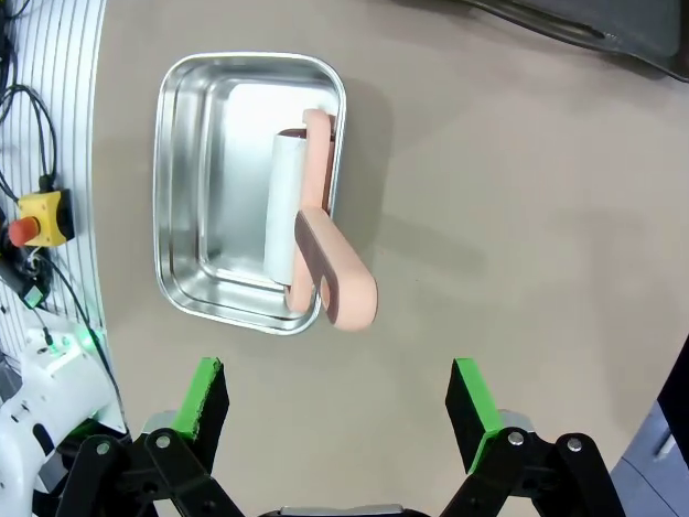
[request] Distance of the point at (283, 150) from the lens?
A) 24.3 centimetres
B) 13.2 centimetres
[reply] A)
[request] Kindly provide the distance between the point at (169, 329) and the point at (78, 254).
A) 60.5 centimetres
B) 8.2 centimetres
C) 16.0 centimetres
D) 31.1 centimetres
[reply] D)
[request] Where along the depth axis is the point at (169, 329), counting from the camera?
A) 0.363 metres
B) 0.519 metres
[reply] A)
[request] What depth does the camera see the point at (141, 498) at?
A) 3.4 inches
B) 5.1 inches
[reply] A)
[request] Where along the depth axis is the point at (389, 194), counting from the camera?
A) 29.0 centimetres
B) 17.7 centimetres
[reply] A)
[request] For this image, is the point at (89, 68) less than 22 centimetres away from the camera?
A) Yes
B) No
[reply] B)
